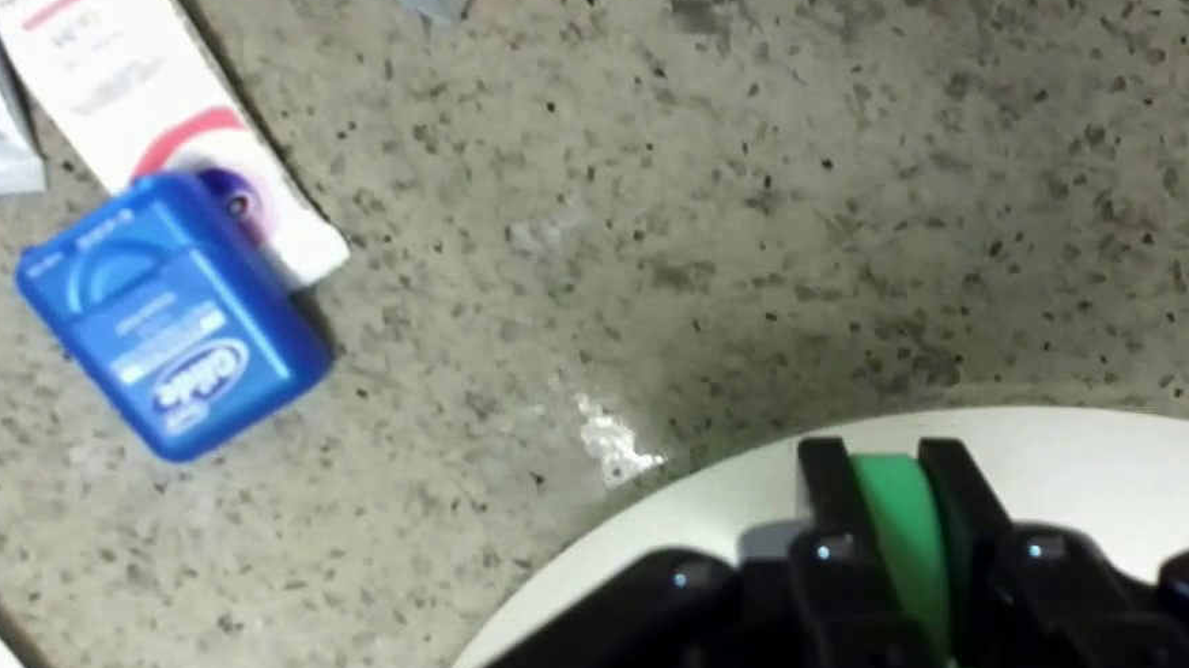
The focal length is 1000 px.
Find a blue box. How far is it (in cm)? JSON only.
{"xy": [154, 289], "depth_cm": 19.7}
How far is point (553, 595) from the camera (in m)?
0.221
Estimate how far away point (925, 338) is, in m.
0.211
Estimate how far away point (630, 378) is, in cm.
21.5
